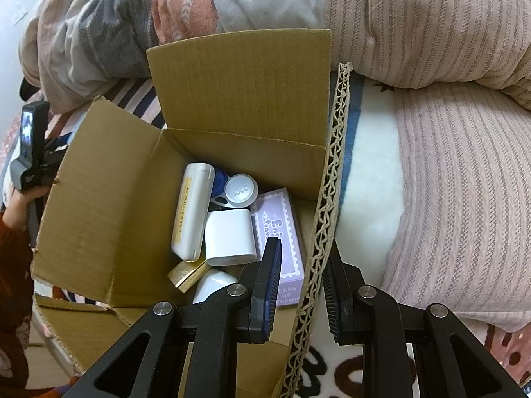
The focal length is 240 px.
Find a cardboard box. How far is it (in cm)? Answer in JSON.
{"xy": [101, 207], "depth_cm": 12.9}
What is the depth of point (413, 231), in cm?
17.7
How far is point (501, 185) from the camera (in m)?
0.138
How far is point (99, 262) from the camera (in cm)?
12.0
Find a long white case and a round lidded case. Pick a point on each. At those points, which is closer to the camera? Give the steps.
Long white case: pixel (191, 211), depth ~ 18.6 cm
Round lidded case: pixel (239, 190), depth ~ 21.0 cm
Comparison: 18.6 < 21.0
Closer: long white case
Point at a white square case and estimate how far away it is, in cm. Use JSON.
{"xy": [228, 236], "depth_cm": 19.0}
